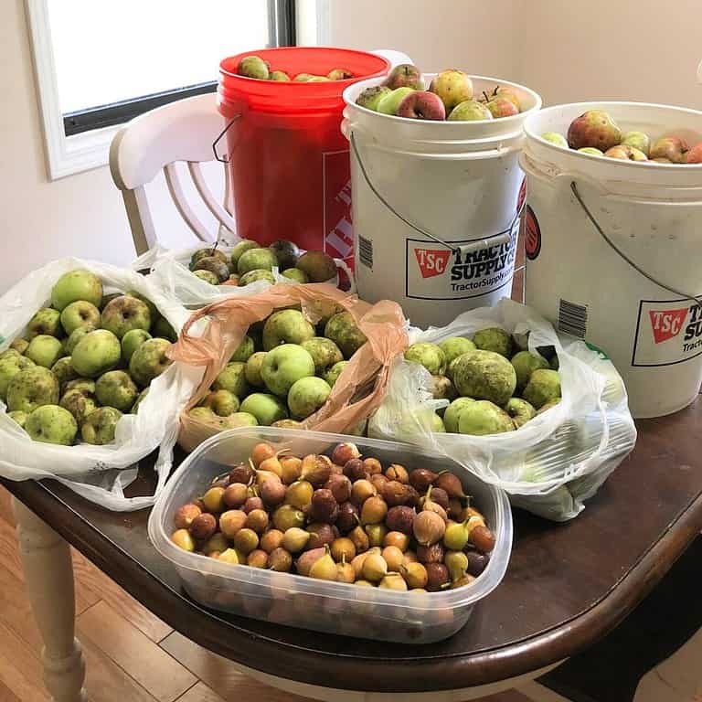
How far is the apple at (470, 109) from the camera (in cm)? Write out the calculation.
Edges: (447, 118), (493, 116)
Actual span: about 5.9 cm
Apparent span = sqrt((493 - 447)^2 + (118 - 116)^2) = 46 px
Focal length: about 800 px
Distance from the camera = focal length * actual span / apparent span = 800 * 5.9 / 46 = 102.6 cm
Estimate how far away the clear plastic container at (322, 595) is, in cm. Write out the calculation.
Edges: (153, 506), (509, 563)
Actual span: about 31.0 cm
Apparent span = sqrt((509 - 153)^2 + (563 - 506)^2) = 361 px
Distance from the camera = focal length * actual span / apparent span = 800 * 31.0 / 361 = 68.7 cm
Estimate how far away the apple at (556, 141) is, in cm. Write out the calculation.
Edges: (541, 135), (568, 146)
Actual span: about 3.6 cm
Apparent span = sqrt((568 - 541)^2 + (146 - 135)^2) = 29 px
Distance from the camera = focal length * actual span / apparent span = 800 * 3.6 / 29 = 99.3 cm
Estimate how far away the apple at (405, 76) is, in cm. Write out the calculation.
Edges: (383, 83), (423, 83)
Actual span: about 5.6 cm
Apparent span = 423 - 383 = 40 px
Distance from the camera = focal length * actual span / apparent span = 800 * 5.6 / 40 = 112.0 cm
